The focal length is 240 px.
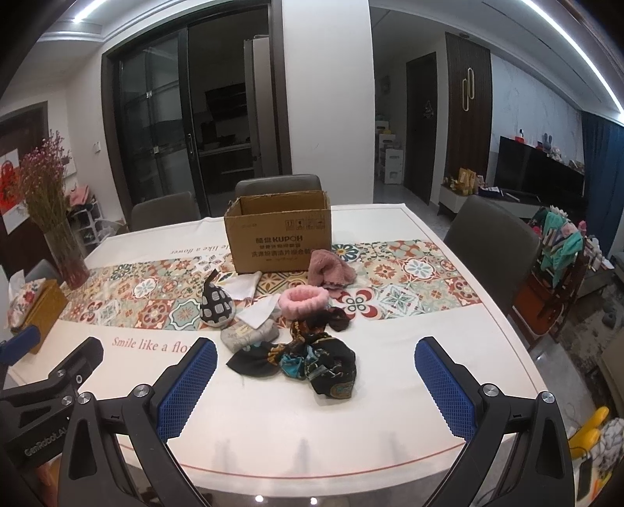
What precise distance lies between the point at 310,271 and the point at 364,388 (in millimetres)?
261

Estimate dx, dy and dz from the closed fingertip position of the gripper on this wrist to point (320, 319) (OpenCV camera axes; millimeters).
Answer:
(7, 54, 294)

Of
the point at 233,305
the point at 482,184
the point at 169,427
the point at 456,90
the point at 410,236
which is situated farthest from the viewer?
the point at 482,184

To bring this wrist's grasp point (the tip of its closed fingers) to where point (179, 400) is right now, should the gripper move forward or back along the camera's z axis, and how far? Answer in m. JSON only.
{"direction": "back", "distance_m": 0.060}

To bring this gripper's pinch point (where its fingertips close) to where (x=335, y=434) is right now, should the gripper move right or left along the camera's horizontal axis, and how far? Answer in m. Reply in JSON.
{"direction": "right", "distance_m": 0.025}

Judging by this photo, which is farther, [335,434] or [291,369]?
[291,369]

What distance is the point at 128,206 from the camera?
1.636m

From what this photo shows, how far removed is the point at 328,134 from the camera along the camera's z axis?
57.52 inches

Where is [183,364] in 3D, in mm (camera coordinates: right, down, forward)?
(-54, 39, 81)

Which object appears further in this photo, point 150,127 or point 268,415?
point 150,127

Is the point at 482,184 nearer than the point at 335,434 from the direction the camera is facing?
No

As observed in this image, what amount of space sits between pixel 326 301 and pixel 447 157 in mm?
2704

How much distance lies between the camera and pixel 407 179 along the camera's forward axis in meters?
3.444

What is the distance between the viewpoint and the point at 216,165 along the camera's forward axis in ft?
10.629

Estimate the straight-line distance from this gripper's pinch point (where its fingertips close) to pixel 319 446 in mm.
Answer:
234

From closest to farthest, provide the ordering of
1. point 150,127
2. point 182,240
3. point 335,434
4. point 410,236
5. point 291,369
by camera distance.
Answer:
point 335,434, point 291,369, point 410,236, point 182,240, point 150,127

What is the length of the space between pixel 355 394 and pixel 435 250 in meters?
0.475

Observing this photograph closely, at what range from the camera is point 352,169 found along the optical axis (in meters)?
1.616

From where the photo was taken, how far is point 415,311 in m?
0.447

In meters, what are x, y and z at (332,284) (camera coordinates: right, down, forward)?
(0.033, 0.033, 0.503)

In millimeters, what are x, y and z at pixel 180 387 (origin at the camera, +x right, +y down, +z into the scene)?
(-50, 44, 71)

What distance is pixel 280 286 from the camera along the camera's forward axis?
531mm

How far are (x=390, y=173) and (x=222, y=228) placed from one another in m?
3.459

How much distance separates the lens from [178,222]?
92.8 centimetres

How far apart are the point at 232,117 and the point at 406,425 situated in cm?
412.1

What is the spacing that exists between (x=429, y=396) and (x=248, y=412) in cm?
26.9

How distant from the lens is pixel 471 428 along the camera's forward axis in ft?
0.170
